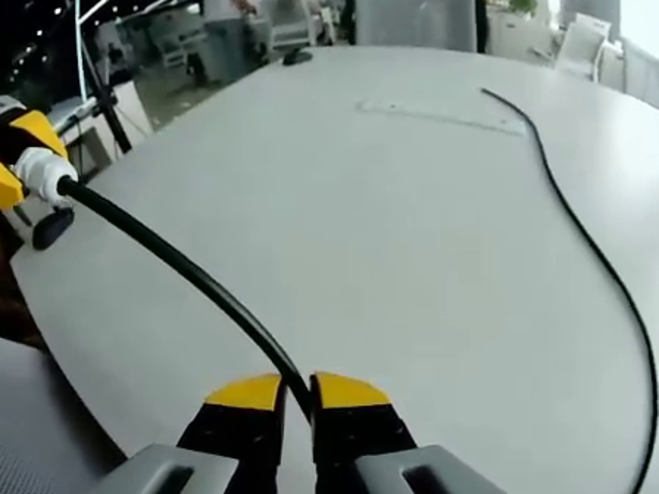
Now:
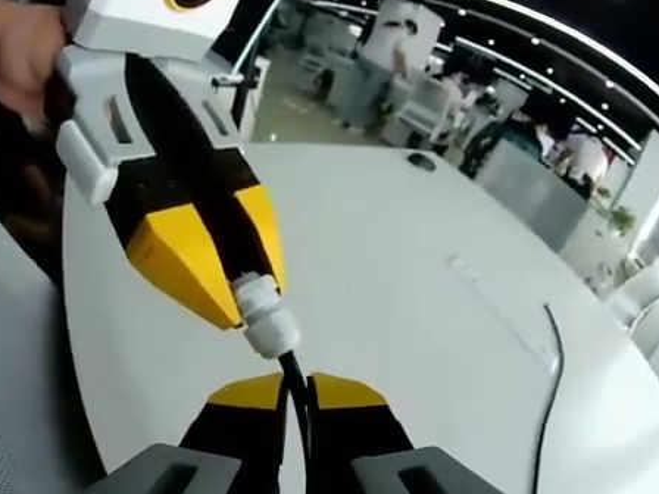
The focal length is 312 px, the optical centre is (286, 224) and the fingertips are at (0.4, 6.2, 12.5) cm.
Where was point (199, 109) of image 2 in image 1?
out of view
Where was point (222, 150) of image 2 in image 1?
[3, 113]
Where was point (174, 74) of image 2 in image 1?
out of view
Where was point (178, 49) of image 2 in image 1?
out of view
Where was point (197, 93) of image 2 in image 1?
out of view
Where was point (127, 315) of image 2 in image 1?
[95, 322]
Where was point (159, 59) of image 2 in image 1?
out of view
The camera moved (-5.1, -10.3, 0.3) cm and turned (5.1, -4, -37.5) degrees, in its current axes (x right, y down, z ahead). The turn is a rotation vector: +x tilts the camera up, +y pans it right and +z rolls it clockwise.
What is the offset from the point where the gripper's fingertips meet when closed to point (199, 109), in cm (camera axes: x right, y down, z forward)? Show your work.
Same point in image 1: out of view, so can't triangulate
Estimated depth ~ 13.6 cm
Right of the camera ~ -4.1 cm
Down from the camera ~ -5.4 cm
Offset = (right, down, depth) - fingertips = (-4.1, -5.4, 13.6) - (0.4, 6.2, 12.5) = (-4.5, -11.6, 1.1) cm
Between the fingers? no
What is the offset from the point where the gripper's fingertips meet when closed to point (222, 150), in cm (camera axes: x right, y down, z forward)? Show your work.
Same point in image 1: (3, 113)
Lens distortion: too large to triangulate
Estimated depth ~ 13.3 cm
Right of the camera ~ -2.8 cm
Down from the camera ~ -3.3 cm
Offset = (right, down, depth) - fingertips = (-2.8, -3.3, 13.3) - (0.4, 6.2, 12.5) = (-3.2, -9.5, 0.8) cm
Between the fingers? no
